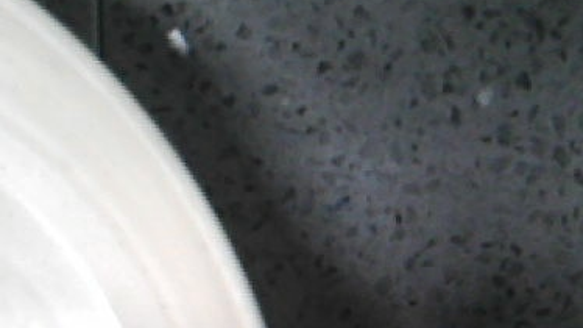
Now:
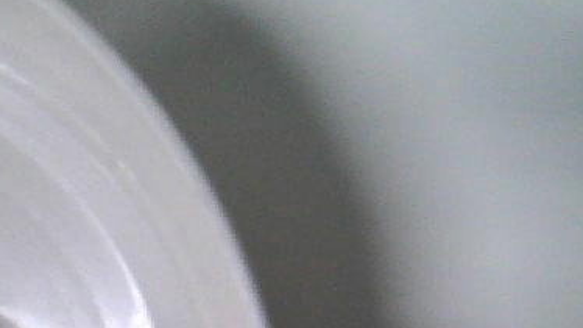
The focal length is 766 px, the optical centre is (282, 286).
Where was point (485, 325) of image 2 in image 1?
out of view
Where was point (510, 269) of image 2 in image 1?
out of view
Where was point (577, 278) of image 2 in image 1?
out of view
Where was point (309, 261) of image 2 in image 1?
out of view
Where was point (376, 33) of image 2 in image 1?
out of view
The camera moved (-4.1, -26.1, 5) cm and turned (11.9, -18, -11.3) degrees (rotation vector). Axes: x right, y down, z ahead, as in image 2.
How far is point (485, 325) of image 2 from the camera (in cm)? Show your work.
Same point in image 1: out of view, so can't triangulate
Depth by eye: about 13.9 cm
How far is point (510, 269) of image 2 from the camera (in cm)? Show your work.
Same point in image 1: out of view, so can't triangulate
Depth by eye: about 13.9 cm
